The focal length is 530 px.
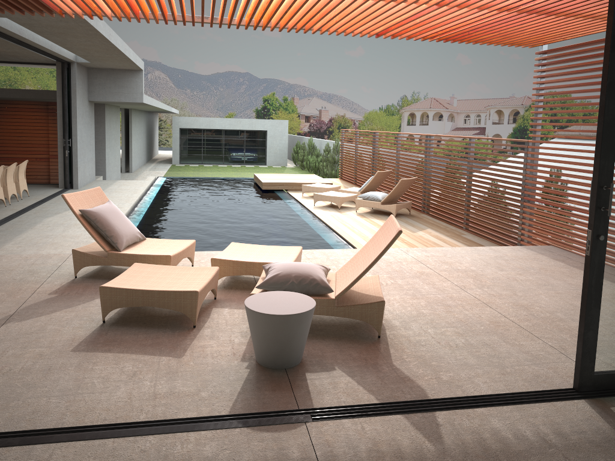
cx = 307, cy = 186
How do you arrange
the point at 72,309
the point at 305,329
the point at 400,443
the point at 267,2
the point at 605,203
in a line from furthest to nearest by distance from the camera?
the point at 267,2 > the point at 72,309 > the point at 305,329 > the point at 605,203 > the point at 400,443

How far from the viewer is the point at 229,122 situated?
31.3 meters

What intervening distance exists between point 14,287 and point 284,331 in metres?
2.99

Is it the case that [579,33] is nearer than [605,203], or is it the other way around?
[605,203]

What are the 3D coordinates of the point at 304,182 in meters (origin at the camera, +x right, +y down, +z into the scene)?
(-0.08, -0.09, 14.91)

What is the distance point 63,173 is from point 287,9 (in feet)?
33.8

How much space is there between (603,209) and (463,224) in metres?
6.92

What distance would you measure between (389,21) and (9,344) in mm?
4906

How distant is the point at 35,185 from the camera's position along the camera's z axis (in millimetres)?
14249

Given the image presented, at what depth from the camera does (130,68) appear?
14.7 metres

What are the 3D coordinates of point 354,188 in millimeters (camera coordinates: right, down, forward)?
(1194, 57, 13612)

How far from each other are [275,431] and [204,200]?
10.3m

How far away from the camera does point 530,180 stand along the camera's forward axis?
7.93m

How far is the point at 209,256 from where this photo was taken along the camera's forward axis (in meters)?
6.24

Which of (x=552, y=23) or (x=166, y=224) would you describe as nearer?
(x=552, y=23)

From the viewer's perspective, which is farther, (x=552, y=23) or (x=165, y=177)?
(x=165, y=177)

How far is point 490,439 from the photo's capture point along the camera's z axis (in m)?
2.68

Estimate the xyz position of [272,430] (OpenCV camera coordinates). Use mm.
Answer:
(-179, 1245, 2698)

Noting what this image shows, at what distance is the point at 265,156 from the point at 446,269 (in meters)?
26.6

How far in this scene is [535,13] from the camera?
546 centimetres

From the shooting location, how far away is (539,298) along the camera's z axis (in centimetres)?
502

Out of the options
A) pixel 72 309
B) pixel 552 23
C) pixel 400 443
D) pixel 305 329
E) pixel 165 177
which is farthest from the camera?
pixel 165 177

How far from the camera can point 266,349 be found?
3.39 m
